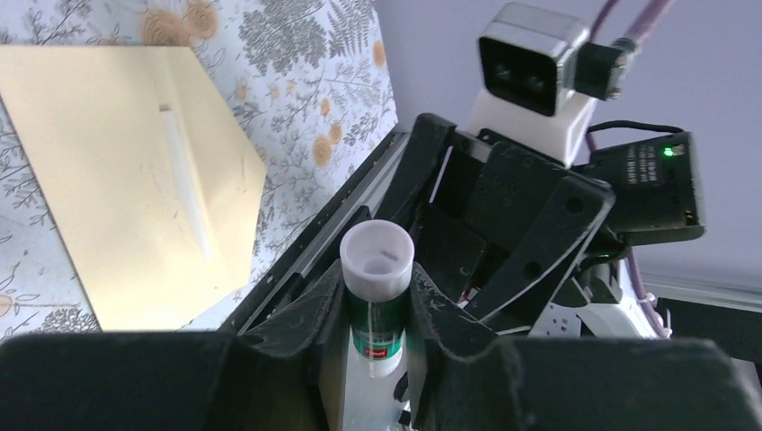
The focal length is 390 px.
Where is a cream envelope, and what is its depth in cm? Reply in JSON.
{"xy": [149, 168], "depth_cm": 29.3}
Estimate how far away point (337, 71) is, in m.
0.506
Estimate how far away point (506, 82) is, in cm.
18.6
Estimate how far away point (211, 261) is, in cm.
35.3
